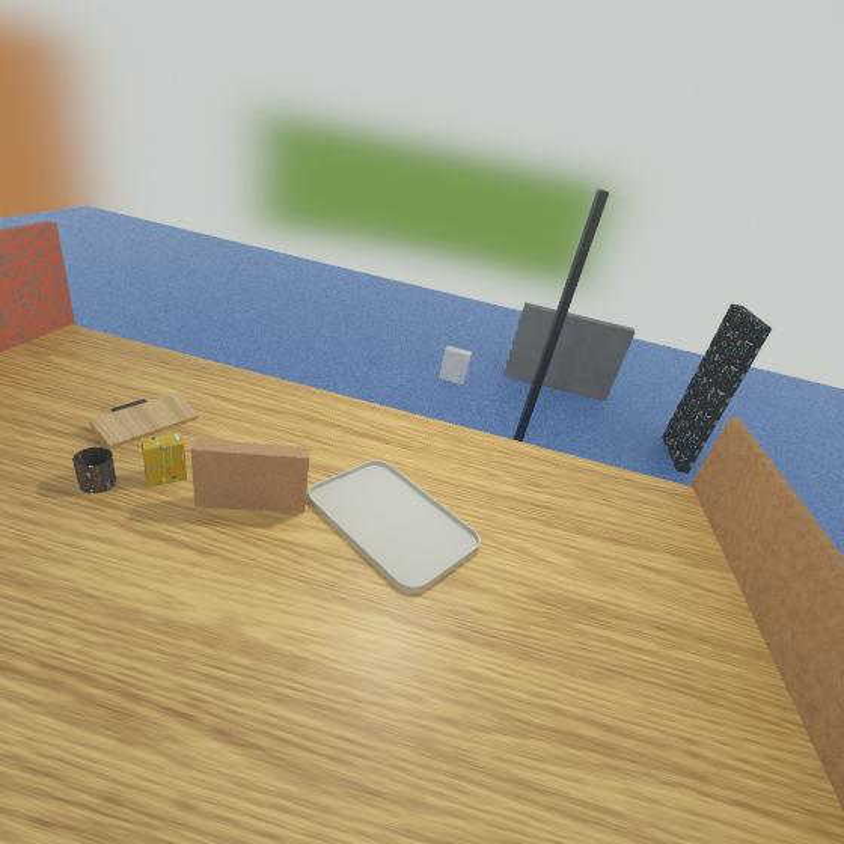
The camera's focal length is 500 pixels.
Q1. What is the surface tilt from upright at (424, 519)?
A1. 90°

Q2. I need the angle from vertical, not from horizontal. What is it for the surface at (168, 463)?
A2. 0°

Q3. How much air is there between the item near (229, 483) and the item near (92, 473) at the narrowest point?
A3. 13.7 centimetres

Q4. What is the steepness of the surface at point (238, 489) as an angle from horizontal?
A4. 90°

